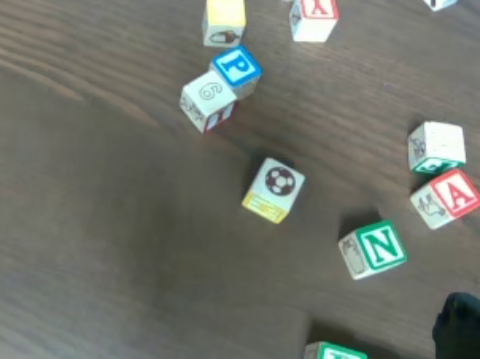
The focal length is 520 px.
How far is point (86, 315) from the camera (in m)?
0.34
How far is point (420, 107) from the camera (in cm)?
43.1
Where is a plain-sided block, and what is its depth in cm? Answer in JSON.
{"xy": [434, 140], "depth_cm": 38.2}
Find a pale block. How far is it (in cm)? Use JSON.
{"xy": [209, 99], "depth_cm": 38.0}
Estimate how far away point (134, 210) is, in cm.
36.9
